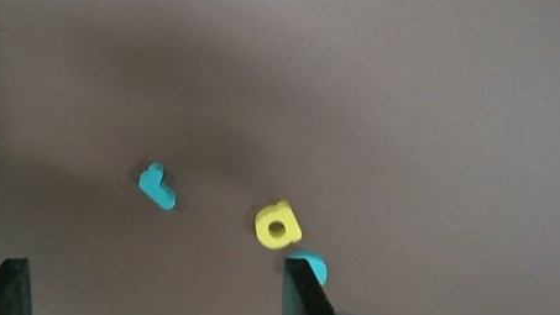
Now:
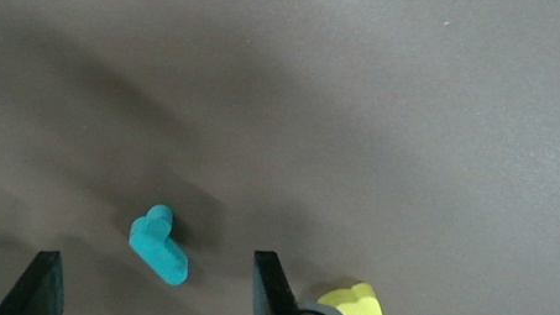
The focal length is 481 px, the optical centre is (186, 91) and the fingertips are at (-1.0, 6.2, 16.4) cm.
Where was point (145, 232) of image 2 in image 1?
[147, 180]
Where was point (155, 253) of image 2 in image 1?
[154, 190]
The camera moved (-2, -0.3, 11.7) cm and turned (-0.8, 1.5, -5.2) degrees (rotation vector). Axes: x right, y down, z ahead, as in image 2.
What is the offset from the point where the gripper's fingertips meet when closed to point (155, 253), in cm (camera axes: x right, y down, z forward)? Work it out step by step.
Match in image 1: (154, 190)
Lens distortion: small
Without the rotation = (154, 190) rotated by (0.8, -1.5, 5.2) degrees = (133, 179)
Parallax in y = 179 − 253 = -74 px
Pixels from centre = 179 − 91 = 88 px
Depth = (focal length × move down − pixels from centre × move ahead) / parallax = (481 × (-0.3) − 88 × 11.7) / (-74) = (-144.3 − 1029.6) / (-74) = -1173.9 / (-74) = 15.9 cm
Right of the camera = (x − centre x) × depth / focal length = (155 − 186) × 15.9 / 481 = -1.0 cm
Down from the camera = (y − centre y) × depth / focal length = (253 − 91) × 15.9 / 481 = 5.4 cm
Offset = (right, down, depth) − fingertips = (-1.0, 5.4, 15.9) − (-1.0, 6.2, 16.4) = (0.0, -0.8, -0.5) cm
If I closed now, would that point be between the fingertips? yes
